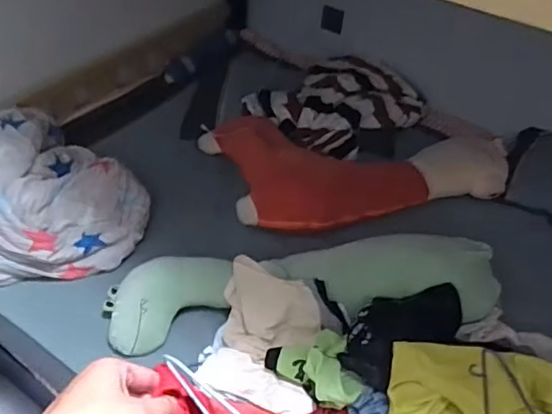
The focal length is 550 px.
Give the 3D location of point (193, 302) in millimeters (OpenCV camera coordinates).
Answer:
(-187, 214, 1242)

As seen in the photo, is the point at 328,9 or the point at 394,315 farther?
the point at 328,9

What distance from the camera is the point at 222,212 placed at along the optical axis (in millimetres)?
1501

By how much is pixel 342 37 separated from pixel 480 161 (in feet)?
2.426

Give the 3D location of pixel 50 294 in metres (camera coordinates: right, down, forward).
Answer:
(-0.535, 0.208, 1.304)

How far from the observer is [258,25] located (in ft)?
7.061

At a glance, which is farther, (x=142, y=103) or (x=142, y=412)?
(x=142, y=103)

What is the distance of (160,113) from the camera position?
1.798 metres

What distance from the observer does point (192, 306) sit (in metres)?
1.242

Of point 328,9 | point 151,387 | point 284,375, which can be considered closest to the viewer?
point 151,387

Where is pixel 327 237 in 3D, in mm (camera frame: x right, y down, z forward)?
(140, 82, 1489)

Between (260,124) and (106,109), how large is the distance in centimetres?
52.0

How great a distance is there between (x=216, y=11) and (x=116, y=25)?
46.1 centimetres

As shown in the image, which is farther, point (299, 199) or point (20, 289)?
point (299, 199)

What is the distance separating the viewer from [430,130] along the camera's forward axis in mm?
1901

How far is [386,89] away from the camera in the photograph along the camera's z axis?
186.4 cm

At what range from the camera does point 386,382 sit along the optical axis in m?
1.037

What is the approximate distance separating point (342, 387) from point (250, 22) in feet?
5.125

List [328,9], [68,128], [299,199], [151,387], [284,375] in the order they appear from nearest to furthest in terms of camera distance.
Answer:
[151,387], [284,375], [299,199], [68,128], [328,9]

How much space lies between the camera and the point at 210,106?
5.928ft

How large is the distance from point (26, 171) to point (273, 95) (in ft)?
2.698

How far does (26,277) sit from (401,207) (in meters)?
0.974

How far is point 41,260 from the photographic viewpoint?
1.255 meters
